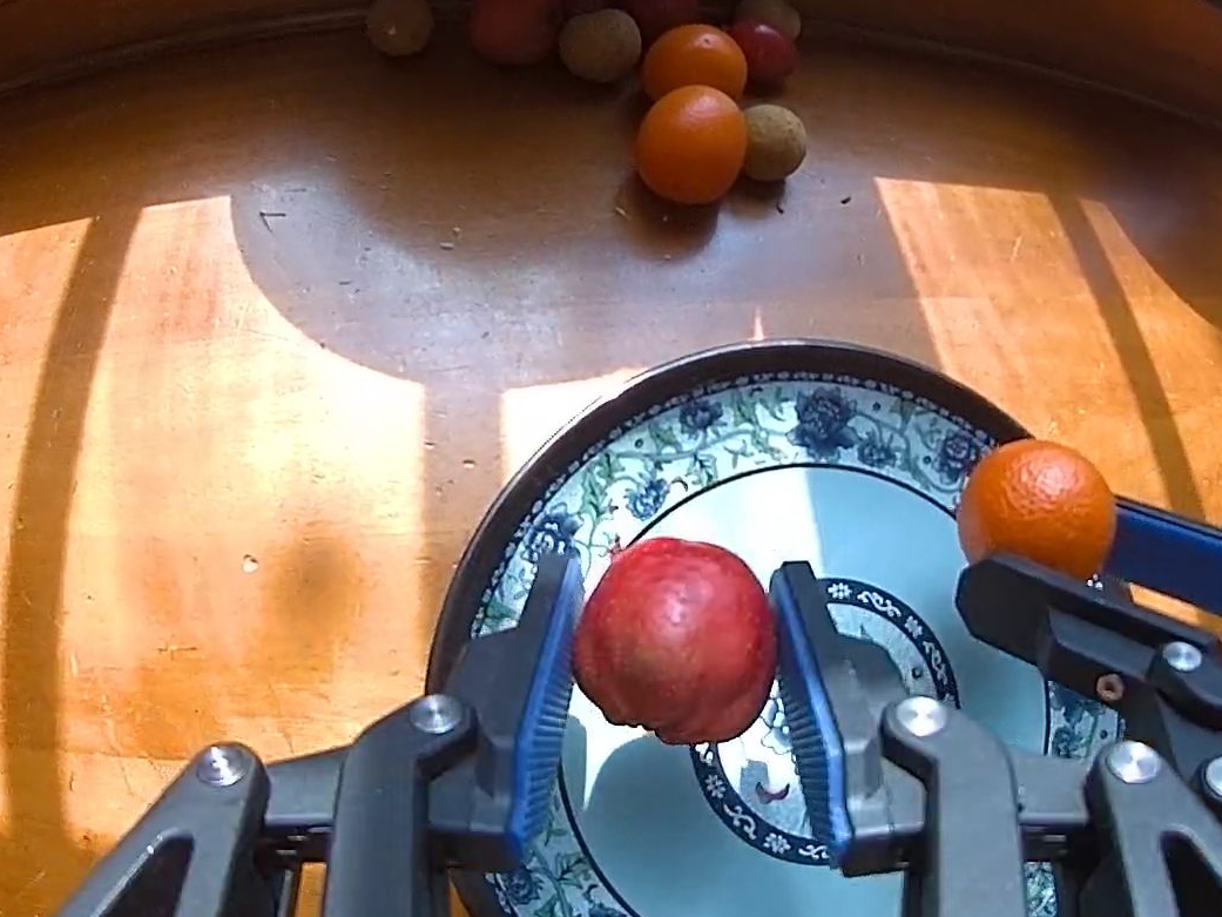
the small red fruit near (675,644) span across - 3 cm.
